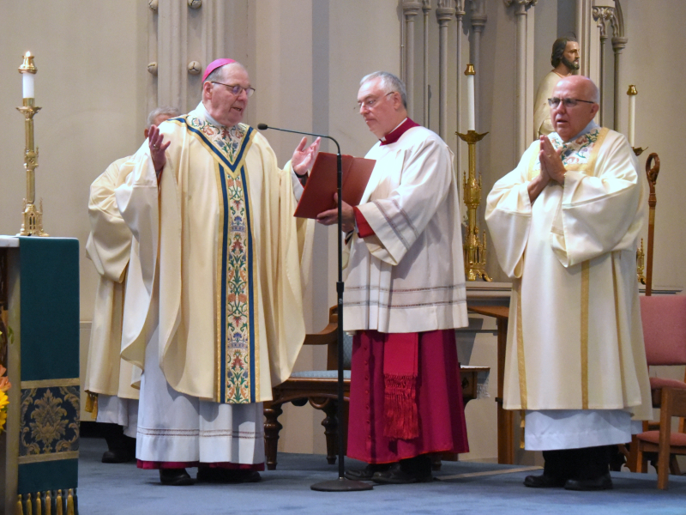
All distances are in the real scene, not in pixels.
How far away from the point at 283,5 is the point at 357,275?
14.2 feet

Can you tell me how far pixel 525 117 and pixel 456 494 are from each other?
7117mm

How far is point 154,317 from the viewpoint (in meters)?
9.46

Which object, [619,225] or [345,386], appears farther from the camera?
[345,386]

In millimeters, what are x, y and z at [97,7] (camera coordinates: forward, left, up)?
(14387, 1619, 1647)

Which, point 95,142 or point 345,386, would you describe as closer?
point 345,386

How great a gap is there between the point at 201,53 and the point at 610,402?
5273mm

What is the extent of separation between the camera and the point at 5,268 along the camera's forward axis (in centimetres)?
736

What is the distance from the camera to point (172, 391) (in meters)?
9.31

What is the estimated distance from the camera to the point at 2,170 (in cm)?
1418

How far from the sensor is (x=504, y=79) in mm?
15919

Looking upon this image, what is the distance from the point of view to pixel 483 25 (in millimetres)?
15966

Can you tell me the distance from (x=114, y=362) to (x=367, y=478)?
103 inches

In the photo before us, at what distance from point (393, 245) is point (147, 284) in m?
1.07

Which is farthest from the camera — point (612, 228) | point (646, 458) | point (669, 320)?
point (646, 458)

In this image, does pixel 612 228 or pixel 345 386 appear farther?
pixel 345 386

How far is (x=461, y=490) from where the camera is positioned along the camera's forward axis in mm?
9179

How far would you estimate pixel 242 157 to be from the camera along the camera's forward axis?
32.4 feet

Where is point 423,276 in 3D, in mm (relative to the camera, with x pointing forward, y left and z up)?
(9616, -353, -85)

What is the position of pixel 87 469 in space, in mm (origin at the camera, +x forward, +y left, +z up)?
(10909, 1279, -1061)

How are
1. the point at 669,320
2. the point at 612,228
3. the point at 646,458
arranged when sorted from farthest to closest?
the point at 646,458
the point at 669,320
the point at 612,228

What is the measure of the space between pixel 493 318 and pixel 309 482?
16.8 feet

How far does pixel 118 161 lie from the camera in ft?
41.1
